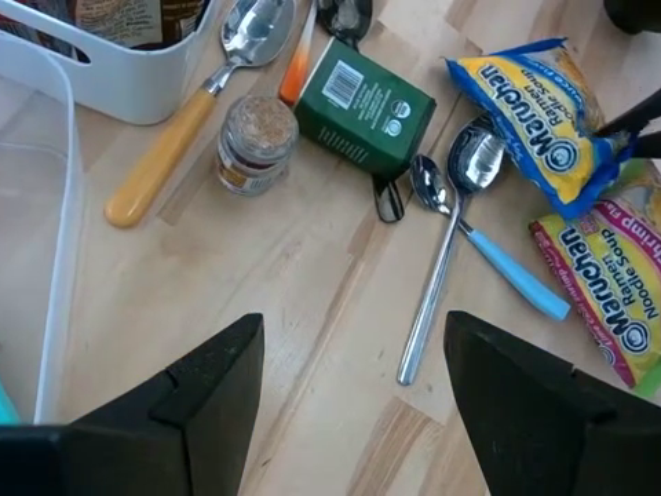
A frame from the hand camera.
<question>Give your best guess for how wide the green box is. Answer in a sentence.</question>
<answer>For the green box, the width is 3.1 inches.</answer>
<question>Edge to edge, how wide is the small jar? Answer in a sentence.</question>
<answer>To grasp the small jar, the gripper must open about 1.5 inches.</answer>
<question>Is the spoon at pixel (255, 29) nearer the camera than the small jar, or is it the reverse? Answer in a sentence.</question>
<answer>Of the two, the spoon at pixel (255, 29) and the small jar, the one nearest the camera is the small jar.</answer>
